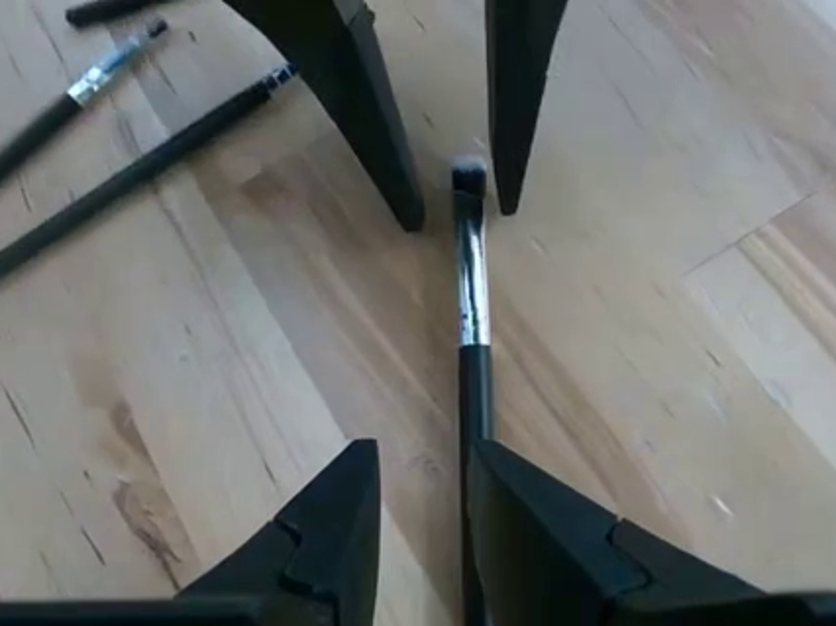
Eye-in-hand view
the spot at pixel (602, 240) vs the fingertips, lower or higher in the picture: higher
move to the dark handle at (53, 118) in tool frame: left by 108 mm, up by 55 mm and forward by 110 mm
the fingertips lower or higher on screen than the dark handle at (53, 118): lower
